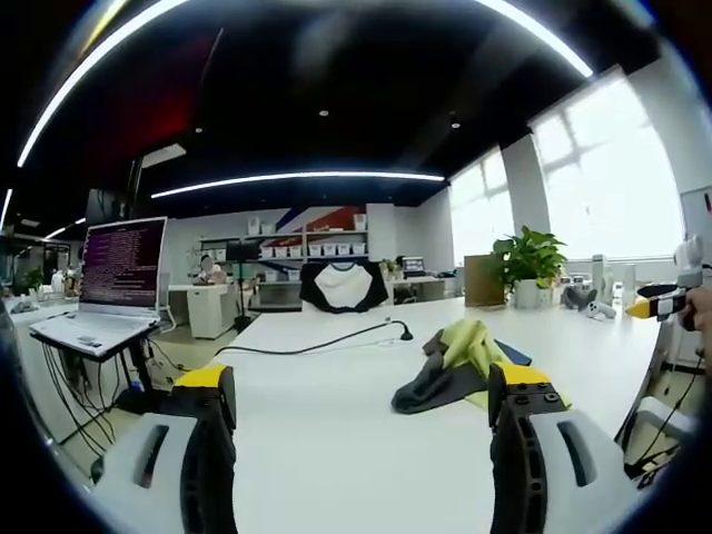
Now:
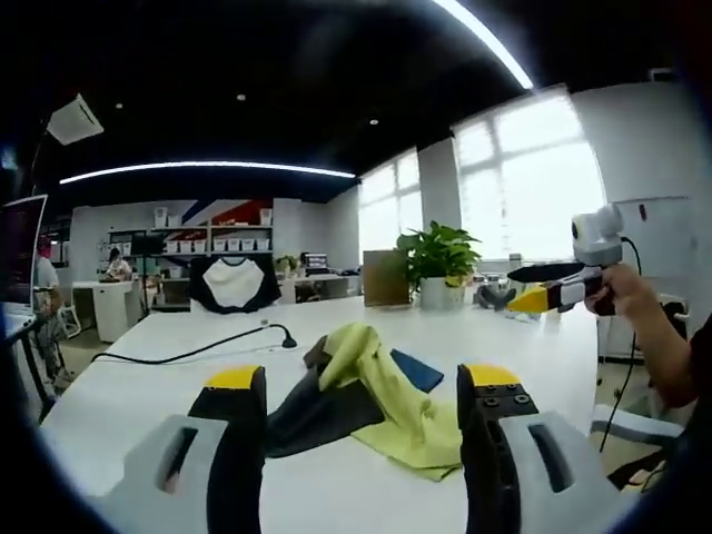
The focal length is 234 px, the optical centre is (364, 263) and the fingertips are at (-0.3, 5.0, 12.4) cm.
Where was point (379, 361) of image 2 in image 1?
[487, 347]
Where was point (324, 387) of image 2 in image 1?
[445, 366]
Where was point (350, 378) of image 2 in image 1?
[463, 360]
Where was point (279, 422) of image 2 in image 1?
[417, 388]
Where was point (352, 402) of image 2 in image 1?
[464, 377]
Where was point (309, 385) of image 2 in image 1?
[435, 364]
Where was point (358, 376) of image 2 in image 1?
[469, 358]
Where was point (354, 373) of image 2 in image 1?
[465, 356]
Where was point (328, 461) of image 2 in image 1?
[449, 416]
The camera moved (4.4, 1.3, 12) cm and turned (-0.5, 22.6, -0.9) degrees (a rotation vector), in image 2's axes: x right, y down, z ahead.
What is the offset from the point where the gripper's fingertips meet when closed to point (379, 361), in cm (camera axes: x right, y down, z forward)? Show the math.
Match in image 1: (487, 347)
Lens distortion: too large to triangulate
Depth ~ 32.3 cm
Right of the camera ~ 2.3 cm
Down from the camera ~ 14.3 cm
From the fingertips = (right, down, depth) - fingertips = (2.3, 14.3, 32.3) - (-0.3, 5.0, 12.4) = (2.6, 9.3, 19.9) cm
Between the fingers? no
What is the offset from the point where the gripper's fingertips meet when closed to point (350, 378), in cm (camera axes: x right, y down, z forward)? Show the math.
Match in image 1: (463, 360)
Lens distortion: too large to triangulate
Depth ~ 32.9 cm
Right of the camera ~ -2.0 cm
Down from the camera ~ 17.7 cm
From the fingertips = (right, down, depth) - fingertips = (-2.0, 17.7, 32.9) - (-0.3, 5.0, 12.4) = (-1.7, 12.7, 20.5) cm
Between the fingers? no
